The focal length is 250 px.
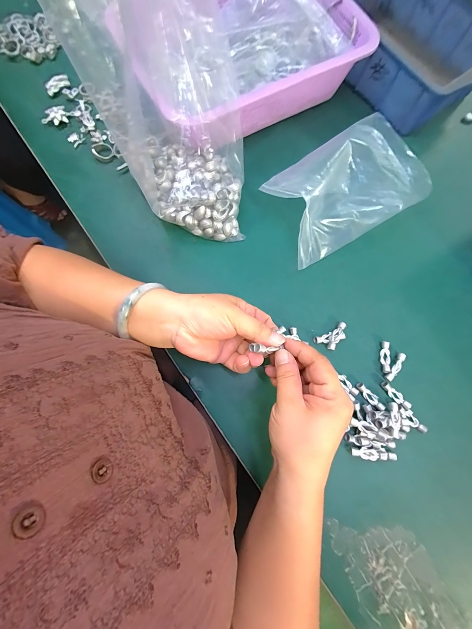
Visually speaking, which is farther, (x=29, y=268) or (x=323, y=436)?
(x=29, y=268)

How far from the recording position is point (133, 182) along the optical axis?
0.352 meters

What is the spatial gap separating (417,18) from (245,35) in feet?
0.966

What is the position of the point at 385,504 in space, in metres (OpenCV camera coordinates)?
(0.162, 0.206, 0.271)

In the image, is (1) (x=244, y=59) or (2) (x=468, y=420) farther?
(1) (x=244, y=59)

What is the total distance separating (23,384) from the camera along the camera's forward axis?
143 millimetres

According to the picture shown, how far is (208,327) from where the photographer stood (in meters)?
0.227

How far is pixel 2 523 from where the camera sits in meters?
0.114

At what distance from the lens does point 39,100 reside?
0.373 m

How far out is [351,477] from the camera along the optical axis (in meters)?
0.276

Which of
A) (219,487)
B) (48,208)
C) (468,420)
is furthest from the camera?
(48,208)

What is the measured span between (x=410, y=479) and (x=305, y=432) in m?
0.180

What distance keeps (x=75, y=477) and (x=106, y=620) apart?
6.4cm

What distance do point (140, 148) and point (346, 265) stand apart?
12.56 inches

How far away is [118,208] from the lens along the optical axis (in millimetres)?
342

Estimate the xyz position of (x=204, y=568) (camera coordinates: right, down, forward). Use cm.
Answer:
(-2.0, 15.8, 15.5)

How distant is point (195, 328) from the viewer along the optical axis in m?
0.228

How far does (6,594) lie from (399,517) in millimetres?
332

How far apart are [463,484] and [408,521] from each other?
0.250 feet

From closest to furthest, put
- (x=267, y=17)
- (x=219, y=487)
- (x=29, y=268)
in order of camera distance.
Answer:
(x=219, y=487) → (x=29, y=268) → (x=267, y=17)

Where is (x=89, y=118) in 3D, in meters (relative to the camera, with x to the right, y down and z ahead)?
(-0.214, -0.287, 0.365)

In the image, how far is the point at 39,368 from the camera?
0.503 feet
